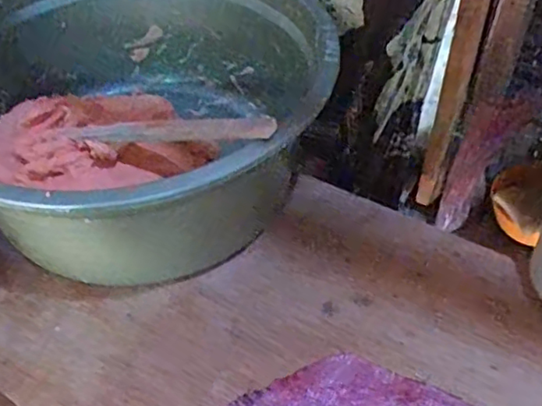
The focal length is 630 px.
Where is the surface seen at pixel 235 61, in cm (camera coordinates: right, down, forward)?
(-4.8, -18.1, 81.3)

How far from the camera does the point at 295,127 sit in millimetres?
532

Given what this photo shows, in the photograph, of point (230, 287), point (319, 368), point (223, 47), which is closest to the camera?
point (319, 368)

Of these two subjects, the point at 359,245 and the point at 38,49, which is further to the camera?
the point at 38,49

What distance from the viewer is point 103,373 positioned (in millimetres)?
563

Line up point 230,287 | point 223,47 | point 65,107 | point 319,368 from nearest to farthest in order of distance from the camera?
point 319,368 < point 230,287 < point 65,107 < point 223,47

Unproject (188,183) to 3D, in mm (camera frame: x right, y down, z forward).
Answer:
(-66, -15, 488)

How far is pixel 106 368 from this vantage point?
0.567m

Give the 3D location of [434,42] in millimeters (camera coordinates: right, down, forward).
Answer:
(149, -147, 594)

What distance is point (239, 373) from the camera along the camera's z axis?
559 millimetres

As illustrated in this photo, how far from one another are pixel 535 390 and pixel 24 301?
0.475m

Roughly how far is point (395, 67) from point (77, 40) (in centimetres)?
40.7

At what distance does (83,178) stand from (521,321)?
1.447 feet

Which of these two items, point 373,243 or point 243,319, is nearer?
point 243,319

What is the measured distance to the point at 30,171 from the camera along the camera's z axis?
0.594 metres

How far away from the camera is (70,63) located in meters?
0.791

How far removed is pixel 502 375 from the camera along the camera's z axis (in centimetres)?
56.3

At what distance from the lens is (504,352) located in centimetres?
57.8

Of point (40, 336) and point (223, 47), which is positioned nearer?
point (40, 336)

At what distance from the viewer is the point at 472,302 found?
611 mm

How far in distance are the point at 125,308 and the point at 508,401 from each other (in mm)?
359

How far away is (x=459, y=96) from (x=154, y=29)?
0.397 meters

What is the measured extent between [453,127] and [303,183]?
0.176 m
